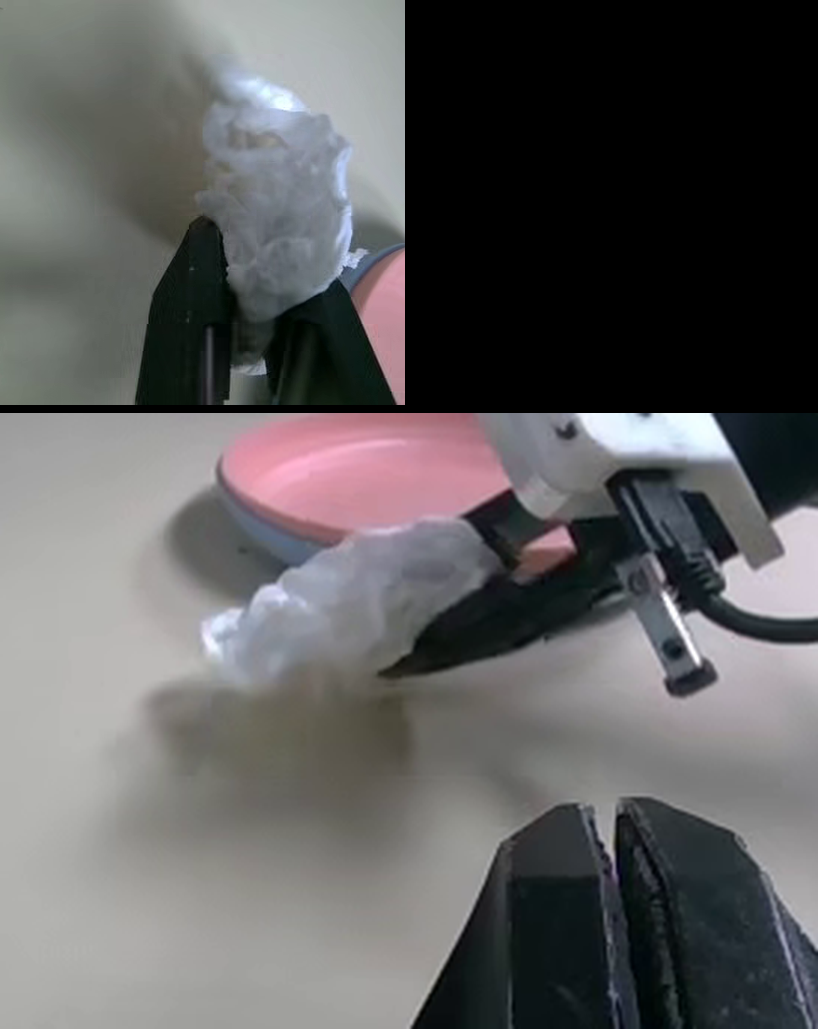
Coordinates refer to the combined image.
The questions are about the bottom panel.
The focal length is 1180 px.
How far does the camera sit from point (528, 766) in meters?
0.333

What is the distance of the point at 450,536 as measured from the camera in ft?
1.053

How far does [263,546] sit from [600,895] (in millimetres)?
363

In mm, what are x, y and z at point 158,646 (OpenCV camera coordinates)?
(-78, -23, 376)

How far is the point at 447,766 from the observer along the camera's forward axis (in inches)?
13.02

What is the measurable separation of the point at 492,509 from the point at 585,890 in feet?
0.828

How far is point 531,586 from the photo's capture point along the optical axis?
30.8 centimetres

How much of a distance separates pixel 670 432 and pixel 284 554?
18.9 cm

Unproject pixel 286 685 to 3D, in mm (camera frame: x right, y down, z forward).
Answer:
(-36, -11, 359)

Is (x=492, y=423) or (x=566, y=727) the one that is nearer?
(x=492, y=423)

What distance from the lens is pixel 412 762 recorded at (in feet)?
1.081

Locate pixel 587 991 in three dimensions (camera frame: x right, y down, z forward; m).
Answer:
(0.011, 0.016, 0.068)

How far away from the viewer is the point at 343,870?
0.289 meters

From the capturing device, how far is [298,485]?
0.506m

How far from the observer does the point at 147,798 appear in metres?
0.308

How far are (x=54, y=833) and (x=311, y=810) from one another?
6.3 centimetres

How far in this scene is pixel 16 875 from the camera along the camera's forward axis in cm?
27.9
